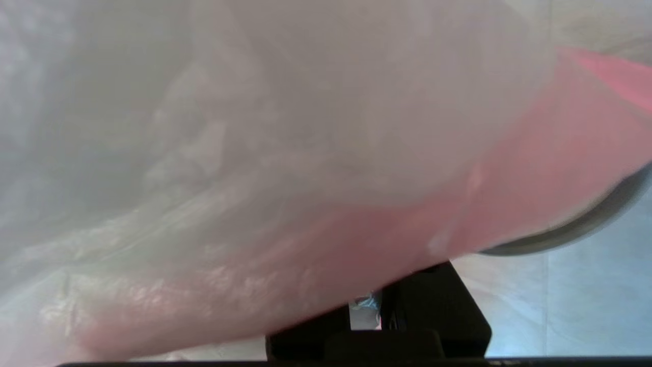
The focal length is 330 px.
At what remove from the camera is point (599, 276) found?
48.6 centimetres

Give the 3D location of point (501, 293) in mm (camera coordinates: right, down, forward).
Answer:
(278, 176, 519)

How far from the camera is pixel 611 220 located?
424 mm

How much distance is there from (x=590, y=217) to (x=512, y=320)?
0.778 ft

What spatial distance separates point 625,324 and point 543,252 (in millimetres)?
262

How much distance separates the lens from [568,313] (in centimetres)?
54.3

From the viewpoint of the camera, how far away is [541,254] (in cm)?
46.6

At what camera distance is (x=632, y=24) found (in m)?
0.292

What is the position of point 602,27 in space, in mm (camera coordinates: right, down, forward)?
(249, -141, 294)

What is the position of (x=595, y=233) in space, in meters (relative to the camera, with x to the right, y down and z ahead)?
(0.362, 0.068, 0.438)

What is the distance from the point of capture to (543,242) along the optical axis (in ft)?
1.491

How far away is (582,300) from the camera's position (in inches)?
20.51

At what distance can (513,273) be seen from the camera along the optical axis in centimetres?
49.2

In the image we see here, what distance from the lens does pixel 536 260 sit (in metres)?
0.474
